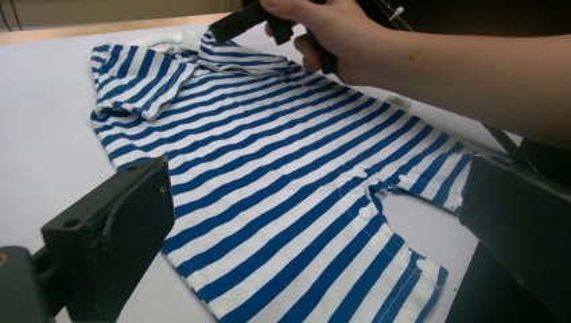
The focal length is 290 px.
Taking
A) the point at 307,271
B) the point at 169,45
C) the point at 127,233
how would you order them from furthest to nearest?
1. the point at 169,45
2. the point at 307,271
3. the point at 127,233

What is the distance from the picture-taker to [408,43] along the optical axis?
281 mm

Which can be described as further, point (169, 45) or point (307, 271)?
point (169, 45)

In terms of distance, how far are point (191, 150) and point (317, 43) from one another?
0.19 meters

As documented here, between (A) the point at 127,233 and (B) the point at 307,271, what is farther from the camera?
(B) the point at 307,271

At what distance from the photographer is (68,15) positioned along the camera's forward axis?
128.5cm

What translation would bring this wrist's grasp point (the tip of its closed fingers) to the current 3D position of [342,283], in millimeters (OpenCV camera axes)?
(24, 69, 60)

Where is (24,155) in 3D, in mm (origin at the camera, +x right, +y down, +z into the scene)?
(-189, -5, 211)

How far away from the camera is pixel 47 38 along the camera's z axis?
0.41 m

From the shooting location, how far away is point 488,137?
0.34m

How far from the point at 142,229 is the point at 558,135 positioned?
337 mm

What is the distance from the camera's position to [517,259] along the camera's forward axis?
0.07 metres

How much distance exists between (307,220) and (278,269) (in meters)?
0.04

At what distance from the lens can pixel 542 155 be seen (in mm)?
311

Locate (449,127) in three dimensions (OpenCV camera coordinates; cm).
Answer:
(19.6, -4.2, 34.9)

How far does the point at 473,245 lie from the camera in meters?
0.21

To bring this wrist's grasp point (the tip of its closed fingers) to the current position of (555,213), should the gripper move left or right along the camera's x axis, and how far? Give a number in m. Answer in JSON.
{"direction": "right", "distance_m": 0.051}

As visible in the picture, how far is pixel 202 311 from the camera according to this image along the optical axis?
0.490 feet

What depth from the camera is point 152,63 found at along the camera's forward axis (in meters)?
0.33

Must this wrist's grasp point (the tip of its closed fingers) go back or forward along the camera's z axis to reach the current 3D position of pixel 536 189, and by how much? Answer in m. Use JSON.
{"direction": "back", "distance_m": 0.043}

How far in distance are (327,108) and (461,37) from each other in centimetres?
14.4

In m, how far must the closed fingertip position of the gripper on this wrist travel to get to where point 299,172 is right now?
0.13

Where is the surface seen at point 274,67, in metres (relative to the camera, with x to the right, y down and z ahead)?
(-0.015, -0.124, 0.385)

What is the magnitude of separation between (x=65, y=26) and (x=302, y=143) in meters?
1.54

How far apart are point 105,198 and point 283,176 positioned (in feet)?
0.57

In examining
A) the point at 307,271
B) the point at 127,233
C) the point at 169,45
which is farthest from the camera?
the point at 169,45

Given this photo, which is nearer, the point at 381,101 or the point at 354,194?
the point at 354,194
